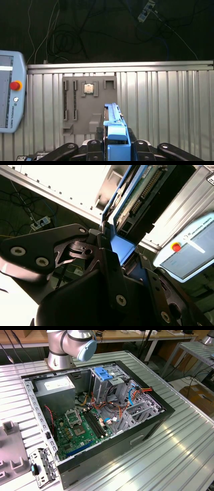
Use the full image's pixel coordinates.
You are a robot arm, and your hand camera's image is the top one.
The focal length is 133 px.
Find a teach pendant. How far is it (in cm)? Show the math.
Position in the image: (10, 97)
Edge pixels: (13, 51), (13, 132)
Span in pixels = 132 − 51 = 81 px
True span ≈ 29.2 cm
Distance = focal length × true span / span in pixels = 133 × 29.2 / 81 = 47.9 cm
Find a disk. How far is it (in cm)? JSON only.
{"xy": [113, 116], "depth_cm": 17.7}
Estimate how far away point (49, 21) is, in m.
1.34
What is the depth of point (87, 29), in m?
1.33
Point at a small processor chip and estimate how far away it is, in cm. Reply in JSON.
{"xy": [88, 88], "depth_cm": 48.3}
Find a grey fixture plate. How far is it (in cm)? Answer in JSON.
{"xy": [78, 117], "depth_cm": 49.3}
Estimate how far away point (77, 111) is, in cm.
48.2
